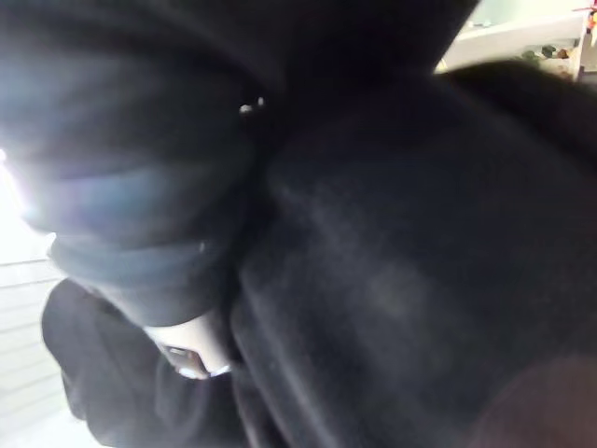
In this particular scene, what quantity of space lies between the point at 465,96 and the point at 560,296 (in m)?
0.06

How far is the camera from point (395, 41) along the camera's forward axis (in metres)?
0.07

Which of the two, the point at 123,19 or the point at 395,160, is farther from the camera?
the point at 395,160

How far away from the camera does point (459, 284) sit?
2.64 inches

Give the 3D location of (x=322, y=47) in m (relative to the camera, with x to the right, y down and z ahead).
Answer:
(0.007, -0.046, 0.069)

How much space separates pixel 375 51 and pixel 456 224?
0.05m

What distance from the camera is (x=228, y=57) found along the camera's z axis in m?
0.05

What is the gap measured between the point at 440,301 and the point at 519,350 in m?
0.02

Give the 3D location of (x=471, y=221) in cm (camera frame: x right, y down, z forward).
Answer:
(4.1, -0.3, 6.5)

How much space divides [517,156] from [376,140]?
0.03m

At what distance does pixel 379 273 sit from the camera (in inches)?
2.90

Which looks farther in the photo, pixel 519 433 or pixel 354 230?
pixel 354 230

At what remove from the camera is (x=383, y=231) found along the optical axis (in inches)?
2.87

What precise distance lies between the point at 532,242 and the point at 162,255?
0.08 meters

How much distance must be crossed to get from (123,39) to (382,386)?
83 mm

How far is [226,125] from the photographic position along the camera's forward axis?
61 millimetres

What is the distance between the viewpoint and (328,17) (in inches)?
2.45

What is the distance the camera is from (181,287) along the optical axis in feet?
0.23

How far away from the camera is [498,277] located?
0.06 meters

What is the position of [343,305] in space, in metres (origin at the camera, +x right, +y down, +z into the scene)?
(0.014, 0.018, 0.075)
